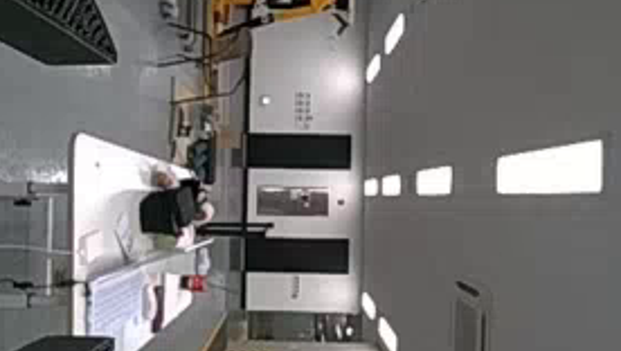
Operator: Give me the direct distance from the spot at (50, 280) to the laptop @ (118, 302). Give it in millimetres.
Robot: I'd say 1122 millimetres.
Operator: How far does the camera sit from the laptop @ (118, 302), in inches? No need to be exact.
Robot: Depth: 48 inches.
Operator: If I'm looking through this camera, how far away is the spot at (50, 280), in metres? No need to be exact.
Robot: About 2.11 metres from the camera.
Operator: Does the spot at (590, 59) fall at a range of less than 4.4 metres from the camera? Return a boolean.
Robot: true
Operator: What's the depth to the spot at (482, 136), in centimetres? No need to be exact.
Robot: Around 414 centimetres.
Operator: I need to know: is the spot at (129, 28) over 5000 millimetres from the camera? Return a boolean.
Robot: false
